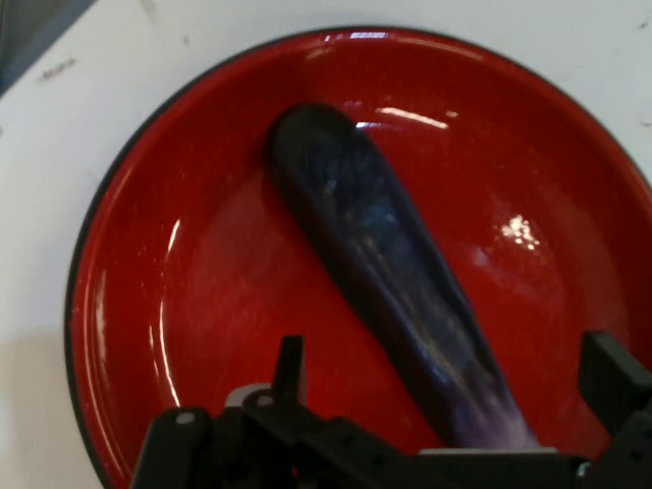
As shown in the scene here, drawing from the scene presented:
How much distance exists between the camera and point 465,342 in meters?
0.229

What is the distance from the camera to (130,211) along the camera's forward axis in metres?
0.235

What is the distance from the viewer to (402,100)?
275 millimetres

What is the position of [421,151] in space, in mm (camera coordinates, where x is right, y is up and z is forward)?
(43, 42, 278)

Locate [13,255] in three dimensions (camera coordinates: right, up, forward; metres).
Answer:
(-0.126, -0.005, 0.251)

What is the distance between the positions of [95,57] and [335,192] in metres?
0.132

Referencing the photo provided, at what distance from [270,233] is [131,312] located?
6.4 centimetres

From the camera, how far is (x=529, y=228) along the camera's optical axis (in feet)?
0.904

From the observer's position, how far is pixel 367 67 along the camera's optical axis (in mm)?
264

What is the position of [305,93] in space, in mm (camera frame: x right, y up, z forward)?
(-9, 64, 263)

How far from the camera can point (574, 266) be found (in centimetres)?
27.1

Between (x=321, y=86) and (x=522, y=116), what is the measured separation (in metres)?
0.089

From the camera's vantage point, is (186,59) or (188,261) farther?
(186,59)

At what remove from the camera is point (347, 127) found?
24.4 cm

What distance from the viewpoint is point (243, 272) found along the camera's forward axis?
0.256 meters

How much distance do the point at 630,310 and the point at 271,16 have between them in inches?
8.15

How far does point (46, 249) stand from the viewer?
0.831 ft

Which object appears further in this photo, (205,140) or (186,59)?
(186,59)

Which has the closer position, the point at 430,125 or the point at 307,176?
the point at 307,176

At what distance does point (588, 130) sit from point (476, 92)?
0.050 m

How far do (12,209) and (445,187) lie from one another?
0.604ft
